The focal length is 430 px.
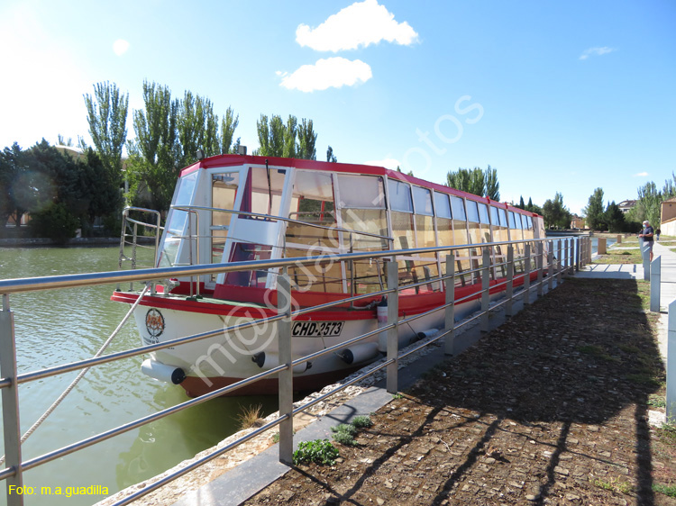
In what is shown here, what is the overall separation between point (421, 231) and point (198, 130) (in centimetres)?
4118

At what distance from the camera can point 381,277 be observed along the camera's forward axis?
6.82 metres

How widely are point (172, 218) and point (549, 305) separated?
22.0 ft

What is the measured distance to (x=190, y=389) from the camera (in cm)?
588

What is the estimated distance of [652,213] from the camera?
65.8m

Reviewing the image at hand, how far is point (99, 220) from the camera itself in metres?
45.9

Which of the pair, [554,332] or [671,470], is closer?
[671,470]

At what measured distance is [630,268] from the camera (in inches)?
579

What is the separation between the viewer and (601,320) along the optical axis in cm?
659

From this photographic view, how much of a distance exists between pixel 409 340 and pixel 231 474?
15.1 ft

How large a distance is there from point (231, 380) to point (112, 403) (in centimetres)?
211

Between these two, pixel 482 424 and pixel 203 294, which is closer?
pixel 482 424

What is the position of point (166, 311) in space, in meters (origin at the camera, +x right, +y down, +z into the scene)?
(-2.10, 0.72, 5.30)

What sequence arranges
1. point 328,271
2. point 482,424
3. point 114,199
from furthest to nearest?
point 114,199, point 328,271, point 482,424

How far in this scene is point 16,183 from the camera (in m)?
36.5

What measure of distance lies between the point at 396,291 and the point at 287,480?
1710 millimetres

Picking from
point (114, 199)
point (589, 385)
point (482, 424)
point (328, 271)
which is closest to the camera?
point (482, 424)

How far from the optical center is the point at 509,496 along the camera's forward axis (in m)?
2.30

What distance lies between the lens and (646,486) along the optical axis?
235cm

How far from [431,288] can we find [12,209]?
41627 mm

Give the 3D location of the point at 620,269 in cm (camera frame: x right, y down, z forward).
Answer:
(938, 55, 1441)

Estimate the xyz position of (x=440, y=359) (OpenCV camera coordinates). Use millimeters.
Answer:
(1078, 1126, 4574)

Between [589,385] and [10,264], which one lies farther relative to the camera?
[10,264]
